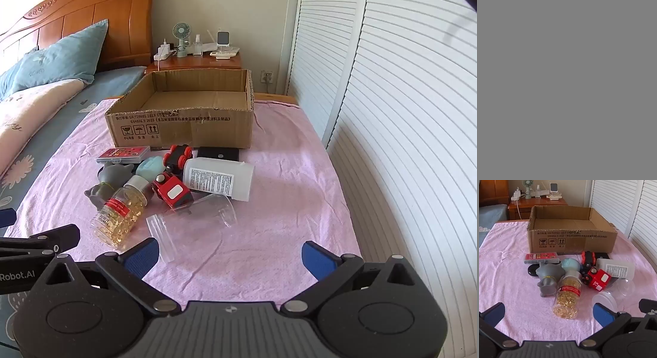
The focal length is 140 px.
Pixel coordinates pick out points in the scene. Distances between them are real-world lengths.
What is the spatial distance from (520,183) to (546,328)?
135.1 centimetres

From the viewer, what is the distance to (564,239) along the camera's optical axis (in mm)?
351

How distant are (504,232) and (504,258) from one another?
172mm

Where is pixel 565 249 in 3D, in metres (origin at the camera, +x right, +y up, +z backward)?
(-0.005, 0.053, -0.374)

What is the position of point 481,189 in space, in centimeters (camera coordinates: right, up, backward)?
(-73.5, 72.7, -86.7)

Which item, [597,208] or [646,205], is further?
[597,208]

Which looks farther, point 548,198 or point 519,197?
point 548,198

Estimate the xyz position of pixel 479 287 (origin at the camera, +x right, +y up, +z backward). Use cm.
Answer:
(-20.1, -4.4, -26.2)

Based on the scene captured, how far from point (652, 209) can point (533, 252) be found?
0.617m

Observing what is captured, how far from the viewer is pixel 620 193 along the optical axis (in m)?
0.817

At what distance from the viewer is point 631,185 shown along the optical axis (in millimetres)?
671

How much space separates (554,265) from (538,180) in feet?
4.048

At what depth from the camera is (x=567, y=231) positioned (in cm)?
33.5

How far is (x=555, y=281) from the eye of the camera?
0.249 meters

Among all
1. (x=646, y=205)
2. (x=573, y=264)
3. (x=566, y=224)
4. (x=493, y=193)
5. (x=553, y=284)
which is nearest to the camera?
(x=553, y=284)

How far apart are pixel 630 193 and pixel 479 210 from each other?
1134 millimetres

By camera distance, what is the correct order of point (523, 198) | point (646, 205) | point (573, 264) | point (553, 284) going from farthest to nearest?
point (523, 198)
point (646, 205)
point (573, 264)
point (553, 284)

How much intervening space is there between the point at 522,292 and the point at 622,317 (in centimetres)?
23.0

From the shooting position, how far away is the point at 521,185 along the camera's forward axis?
1.097m

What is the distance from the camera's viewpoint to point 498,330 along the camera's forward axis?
0.199 m

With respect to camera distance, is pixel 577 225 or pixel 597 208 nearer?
pixel 577 225

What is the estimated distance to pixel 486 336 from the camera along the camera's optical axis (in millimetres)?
59

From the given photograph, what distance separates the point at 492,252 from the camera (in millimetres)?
360
